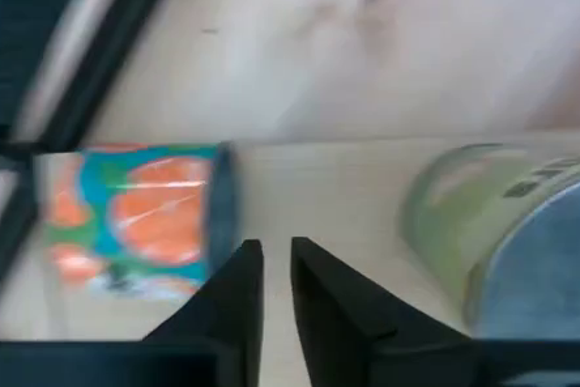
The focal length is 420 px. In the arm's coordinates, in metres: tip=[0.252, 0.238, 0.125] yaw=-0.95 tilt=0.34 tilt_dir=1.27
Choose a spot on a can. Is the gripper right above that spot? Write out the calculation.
Can: at (514, 209)
Going straight down, the gripper lands at: (298, 210)
Offset right in the picture ≈ 0.054 m
Offset up in the picture ≈ 0.014 m
Picture right, in the arm's axes = (cos(yaw), sin(yaw)) = (cos(-0.95), sin(-0.95)) = (0.582, -0.813)
Picture up, in the arm's axes = (-sin(yaw), cos(yaw)) = (0.813, 0.582)
Move = offset right × picture right + offset up × picture up = 0.054 × (0.582, -0.813) + 0.014 × (0.813, 0.582) = (0.043, -0.036) m
Target = tip + move = (0.252, 0.238) + (0.043, -0.036) = (0.295, 0.202) m
Length of the move = √(0.043² + (-0.036)²) = 0.056 m
Lined up (within 0.02 m)? 0.056 ≥ 0.02, so no
